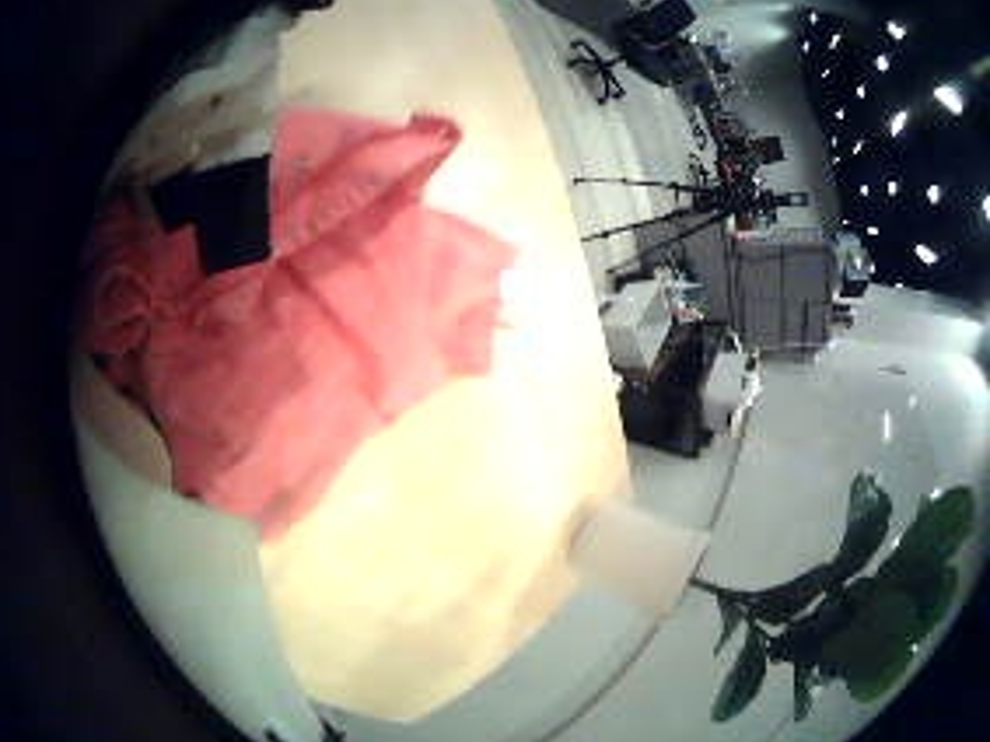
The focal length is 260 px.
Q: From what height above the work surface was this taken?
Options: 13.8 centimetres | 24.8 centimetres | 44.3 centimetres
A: 24.8 centimetres
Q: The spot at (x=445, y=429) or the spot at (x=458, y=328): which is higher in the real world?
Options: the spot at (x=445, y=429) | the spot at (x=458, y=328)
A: the spot at (x=458, y=328)
